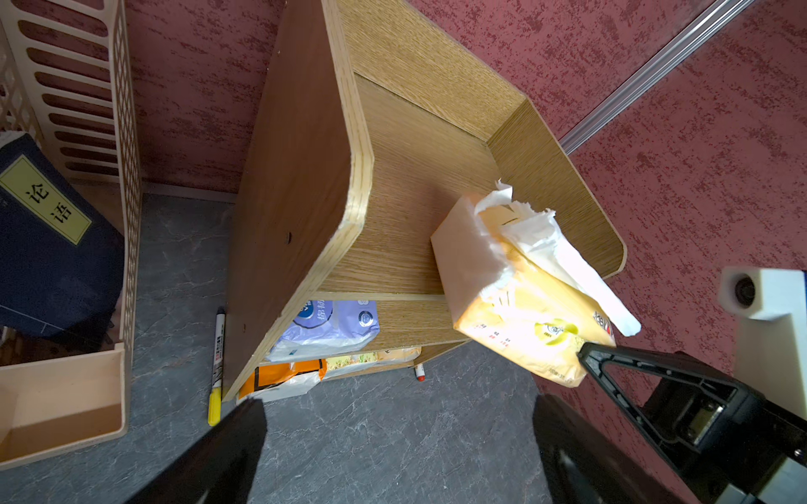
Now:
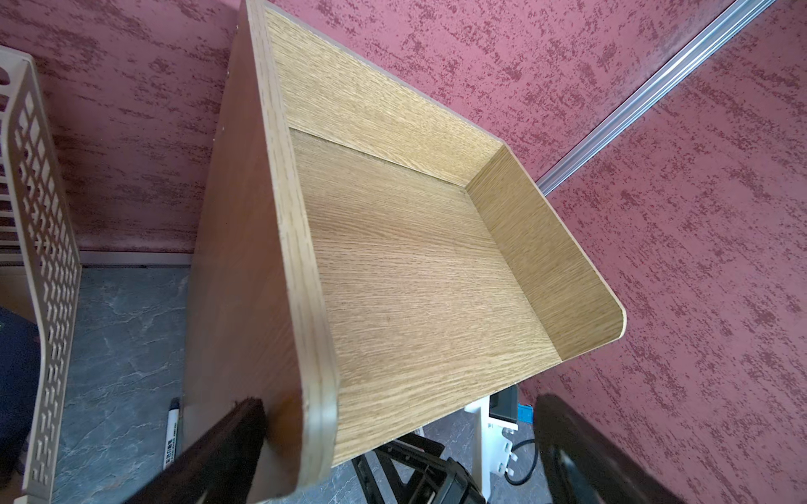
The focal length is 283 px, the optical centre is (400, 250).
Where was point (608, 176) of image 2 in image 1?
[626, 138]
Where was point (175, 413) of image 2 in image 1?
[222, 317]
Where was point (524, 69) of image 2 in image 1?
[545, 20]
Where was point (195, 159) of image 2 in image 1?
[238, 97]
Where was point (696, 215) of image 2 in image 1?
[711, 175]
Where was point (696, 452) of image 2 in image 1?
hidden
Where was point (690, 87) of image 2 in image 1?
[718, 45]
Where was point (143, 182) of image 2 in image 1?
[194, 116]
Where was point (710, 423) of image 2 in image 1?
hidden
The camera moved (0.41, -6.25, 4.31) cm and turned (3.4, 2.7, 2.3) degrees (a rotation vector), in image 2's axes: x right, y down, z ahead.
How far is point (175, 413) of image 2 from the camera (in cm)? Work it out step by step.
In image 1: (222, 317)
Lens distortion: small, but non-square pixels can throw off triangulation
Depth by eye ≈ 34.5 cm
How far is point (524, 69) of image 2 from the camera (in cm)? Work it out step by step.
In image 1: (545, 20)
Lens distortion: small, but non-square pixels can throw off triangulation
Depth by eye ≈ 43.3 cm
